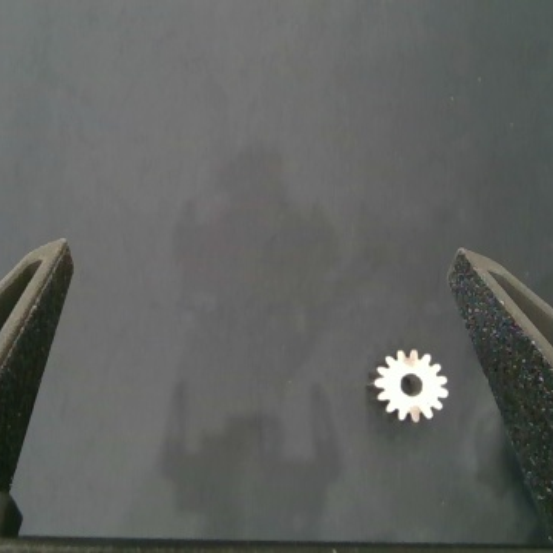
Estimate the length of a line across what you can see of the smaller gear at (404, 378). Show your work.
Real size ≈ 5.1 cm
Endpoints: (386, 360), (435, 409)
Apparent size = √((435 − 386)² + (409 − 360)²) = 69 px
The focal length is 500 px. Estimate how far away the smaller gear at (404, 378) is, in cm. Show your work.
Depth = focal length × real size ÷ apparent size = 500 × 5.1 ÷ 69 = 37.0 cm
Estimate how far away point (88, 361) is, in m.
0.41
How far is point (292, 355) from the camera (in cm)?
40.0
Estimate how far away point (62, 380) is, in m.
0.41
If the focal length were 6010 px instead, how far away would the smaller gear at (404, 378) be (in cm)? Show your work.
Depth = focal length × real size ÷ apparent size = 6010 × 5.1 ÷ 69 = 444.2 cm
